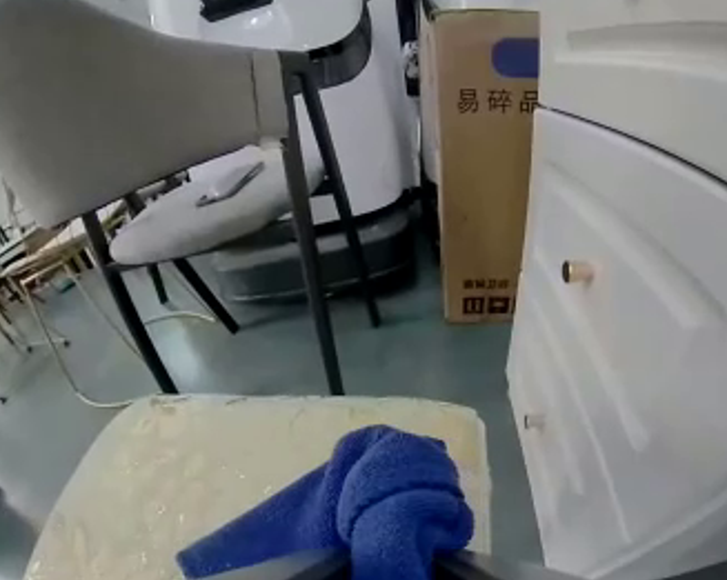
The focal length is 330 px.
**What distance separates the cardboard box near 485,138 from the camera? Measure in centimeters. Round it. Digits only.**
61

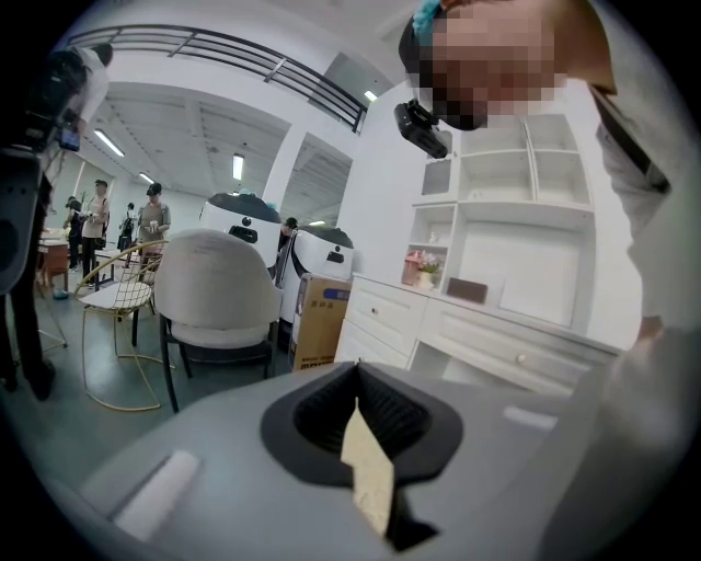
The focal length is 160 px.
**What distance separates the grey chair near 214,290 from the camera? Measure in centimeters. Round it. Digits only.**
35

